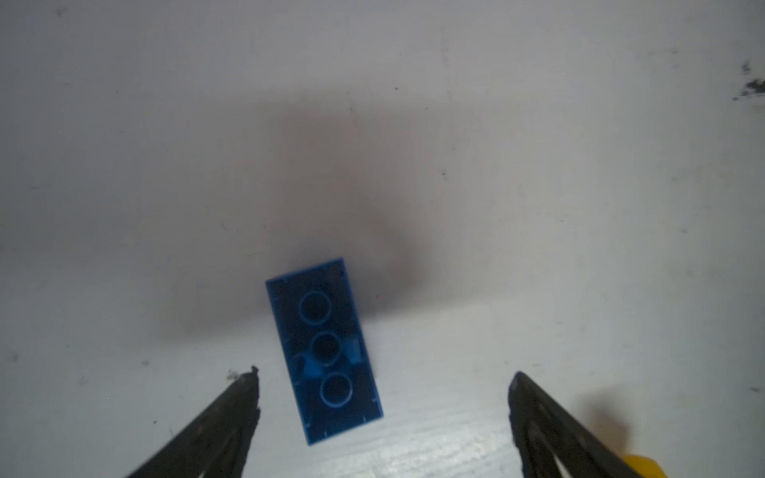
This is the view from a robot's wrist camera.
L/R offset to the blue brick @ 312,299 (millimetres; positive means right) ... -28
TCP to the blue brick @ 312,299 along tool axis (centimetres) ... 2.4
